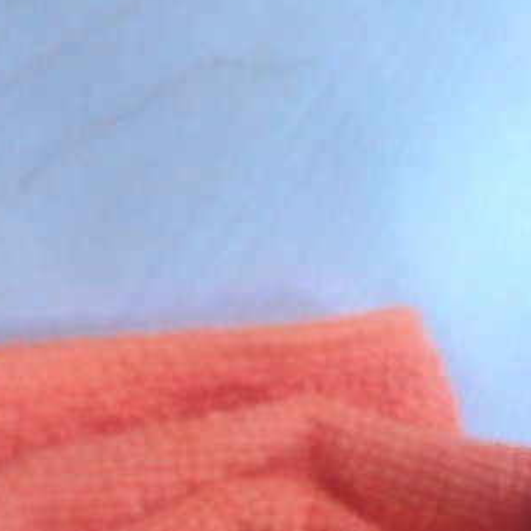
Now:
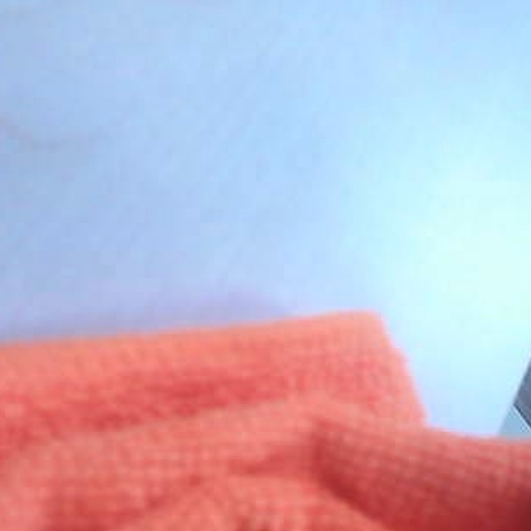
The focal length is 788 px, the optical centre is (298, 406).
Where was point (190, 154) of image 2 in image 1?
out of view
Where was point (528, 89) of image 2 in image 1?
out of view
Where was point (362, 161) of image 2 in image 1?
out of view
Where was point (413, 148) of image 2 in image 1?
out of view
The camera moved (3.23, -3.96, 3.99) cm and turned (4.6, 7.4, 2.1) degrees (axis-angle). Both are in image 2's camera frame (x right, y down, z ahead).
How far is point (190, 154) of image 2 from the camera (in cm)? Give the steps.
Match in image 1: out of view, so can't triangulate
Depth ~ 11.8 cm
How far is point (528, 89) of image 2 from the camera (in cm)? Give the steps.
Match in image 1: out of view, so can't triangulate
Depth ~ 18.9 cm
